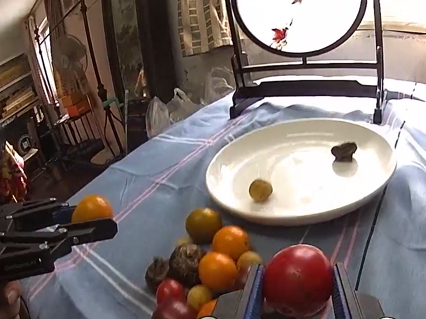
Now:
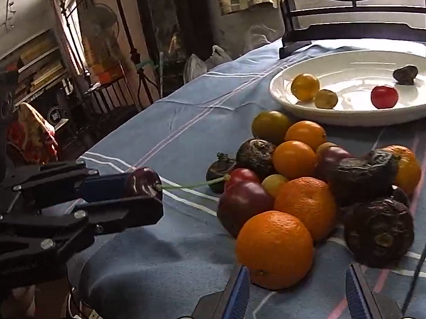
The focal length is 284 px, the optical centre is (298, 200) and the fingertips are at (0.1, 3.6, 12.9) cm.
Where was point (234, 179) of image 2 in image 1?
[165, 292]
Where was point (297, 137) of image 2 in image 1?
[222, 245]
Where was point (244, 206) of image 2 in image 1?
out of view
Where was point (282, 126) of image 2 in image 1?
[212, 227]
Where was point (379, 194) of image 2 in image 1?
out of view
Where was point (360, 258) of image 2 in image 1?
out of view
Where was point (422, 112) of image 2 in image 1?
[349, 209]
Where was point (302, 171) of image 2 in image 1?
[222, 284]
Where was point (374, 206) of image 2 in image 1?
out of view
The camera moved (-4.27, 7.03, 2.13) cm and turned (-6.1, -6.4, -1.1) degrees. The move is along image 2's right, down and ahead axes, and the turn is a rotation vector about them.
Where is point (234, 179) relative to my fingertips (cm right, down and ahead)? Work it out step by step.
In image 1: (165, 292)
Lens distortion: too large to triangulate
Depth ≈ 22.1 cm
Right of the camera = (x − centre x) × depth ÷ focal length = (234 − 298) × 22.1 ÷ 284 = -5.0 cm
Down from the camera = (y − centre y) × depth ÷ focal length = (179 − 200) × 22.1 ÷ 284 = -1.6 cm
Offset = (right, down, depth) − fingertips = (-5.0, -1.6, 22.1) − (0.1, 3.6, 12.9) = (-5.1, -5.2, 9.2) cm
Between the fingers? no
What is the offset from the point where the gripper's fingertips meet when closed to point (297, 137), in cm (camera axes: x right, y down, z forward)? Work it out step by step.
In image 1: (222, 245)
Lens distortion: small
Corrected for the turn = (222, 245) rotated by (6.1, 6.4, 1.1) degrees = (255, 213)
Disparity in y = 213 − 137 = 76 px
Pixels from centre = 213 − 200 = 13 px
Depth = (focal length × move down − pixels from centre × move ahead) ÷ disparity = (284 × 7.03 − 13 × 2.13) ÷ 76 = (1996.52 − 27.69) ÷ 76 = 1968.83 ÷ 76 = 25.9 cm
Right of the camera = (x − centre x) × depth ÷ focal length = (297 − 298) × 25.9 ÷ 284 = -0.1 cm
Down from the camera = (y − centre y) × depth ÷ focal length = (137 − 200) × 25.9 ÷ 284 = -5.7 cm
Offset = (right, down, depth) − fingertips = (-0.1, -5.7, 25.9) − (0.1, 3.6, 12.9) = (-0.2, -9.3, 13.0) cm
Between the fingers? no
